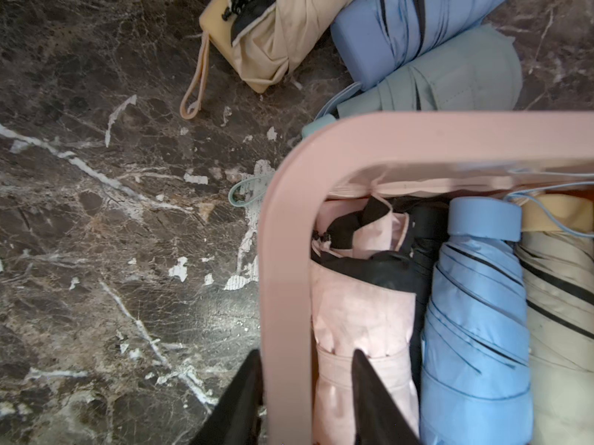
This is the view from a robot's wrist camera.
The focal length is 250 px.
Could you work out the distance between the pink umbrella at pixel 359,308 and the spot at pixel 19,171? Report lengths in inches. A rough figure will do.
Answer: around 10 in
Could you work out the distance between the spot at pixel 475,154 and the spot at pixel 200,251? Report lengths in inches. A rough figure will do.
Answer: around 8 in
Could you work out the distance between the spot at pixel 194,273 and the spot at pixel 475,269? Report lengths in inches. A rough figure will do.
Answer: around 8 in
